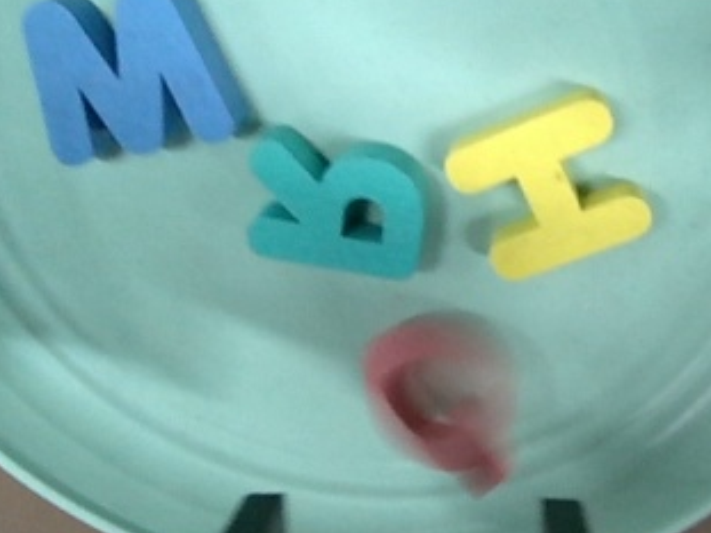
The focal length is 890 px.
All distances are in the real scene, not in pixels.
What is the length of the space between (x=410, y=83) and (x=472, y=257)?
0.125 ft

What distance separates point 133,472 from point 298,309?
5.5 cm

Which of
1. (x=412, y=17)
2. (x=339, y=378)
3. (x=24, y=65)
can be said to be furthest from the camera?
(x=339, y=378)

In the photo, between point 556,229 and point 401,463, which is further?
point 401,463

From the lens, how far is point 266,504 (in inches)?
6.18

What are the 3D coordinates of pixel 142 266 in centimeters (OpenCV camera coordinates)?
(-4.5, 0.0, 19.8)

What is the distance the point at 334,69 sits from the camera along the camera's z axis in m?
0.168

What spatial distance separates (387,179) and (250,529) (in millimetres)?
66

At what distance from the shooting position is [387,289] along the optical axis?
18.9cm

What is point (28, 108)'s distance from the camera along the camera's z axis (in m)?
0.185

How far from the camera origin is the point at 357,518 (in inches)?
8.24

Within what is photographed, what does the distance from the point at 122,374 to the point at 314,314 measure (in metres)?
0.048

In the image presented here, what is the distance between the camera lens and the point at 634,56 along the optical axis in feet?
0.506

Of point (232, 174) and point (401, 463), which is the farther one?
point (401, 463)

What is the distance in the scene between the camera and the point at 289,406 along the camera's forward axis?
208 millimetres

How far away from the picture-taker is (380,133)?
17.2 cm

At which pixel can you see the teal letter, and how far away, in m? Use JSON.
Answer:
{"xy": [346, 200], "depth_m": 0.171}

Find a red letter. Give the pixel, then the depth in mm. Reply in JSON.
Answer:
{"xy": [442, 406], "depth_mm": 199}

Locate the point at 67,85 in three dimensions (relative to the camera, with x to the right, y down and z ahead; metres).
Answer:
(-0.053, -0.034, 0.172)
